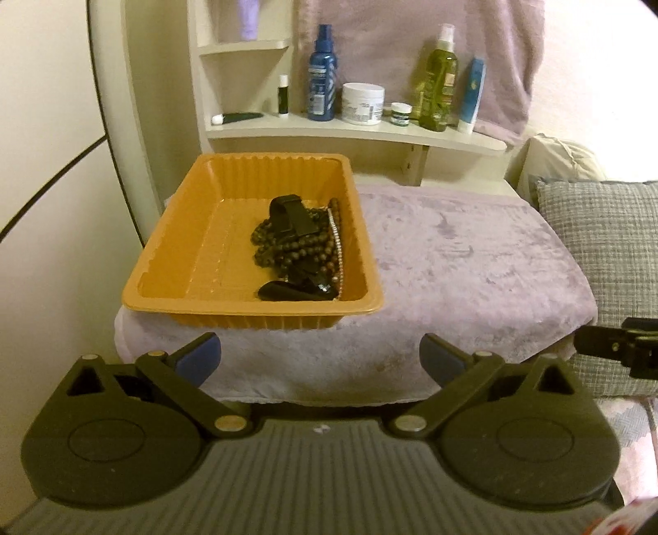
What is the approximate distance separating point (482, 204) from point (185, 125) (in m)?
0.546

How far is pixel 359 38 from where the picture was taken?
377mm

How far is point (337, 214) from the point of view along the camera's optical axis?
366 millimetres

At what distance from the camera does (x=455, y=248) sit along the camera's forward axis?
0.380 metres

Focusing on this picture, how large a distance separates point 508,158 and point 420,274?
0.397 meters

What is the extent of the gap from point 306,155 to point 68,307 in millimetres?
436

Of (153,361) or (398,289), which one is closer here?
(153,361)

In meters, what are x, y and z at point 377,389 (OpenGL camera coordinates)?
(0.066, -0.158, -0.353)

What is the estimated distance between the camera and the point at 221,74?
417 mm

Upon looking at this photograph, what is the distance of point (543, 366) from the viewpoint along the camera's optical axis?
0.069m

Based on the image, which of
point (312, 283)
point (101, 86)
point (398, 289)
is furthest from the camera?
point (101, 86)

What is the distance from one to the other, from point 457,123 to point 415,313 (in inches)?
14.47

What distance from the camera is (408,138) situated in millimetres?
418

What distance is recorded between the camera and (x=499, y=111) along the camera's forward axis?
0.445 m

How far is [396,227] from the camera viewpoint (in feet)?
1.323

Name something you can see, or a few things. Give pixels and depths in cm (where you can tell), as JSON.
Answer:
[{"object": "lilac plush cloth", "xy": [452, 264], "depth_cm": 35.7}, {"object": "orange plastic tray", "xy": [173, 247], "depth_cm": 29.0}, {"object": "black clip", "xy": [290, 214], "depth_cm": 31.8}, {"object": "shelf", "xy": [370, 132], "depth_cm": 41.3}, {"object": "thin pale chain", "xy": [338, 243]}]

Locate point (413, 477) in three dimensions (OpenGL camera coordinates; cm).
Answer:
(1.5, -3.8, -4.2)
